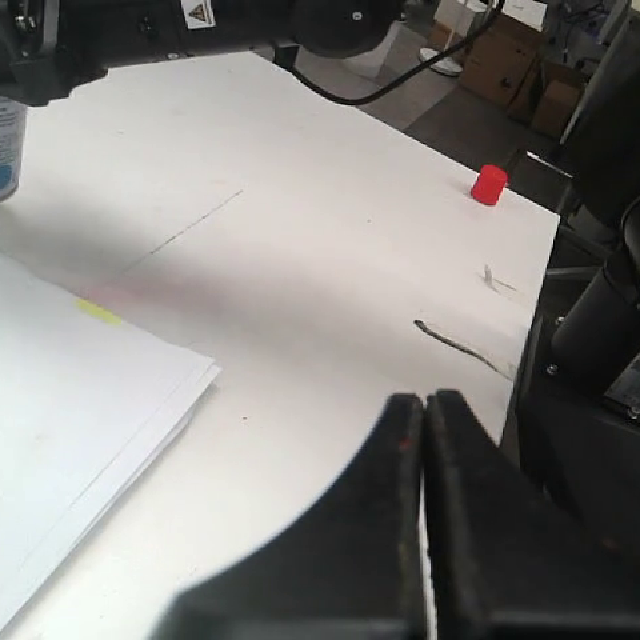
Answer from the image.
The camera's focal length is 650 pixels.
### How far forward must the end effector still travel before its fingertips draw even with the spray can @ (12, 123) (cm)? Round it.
roughly 31 centimetres

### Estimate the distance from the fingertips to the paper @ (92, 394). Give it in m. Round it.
roughly 0.32 metres

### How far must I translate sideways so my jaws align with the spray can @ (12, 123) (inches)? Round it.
left 10 inches

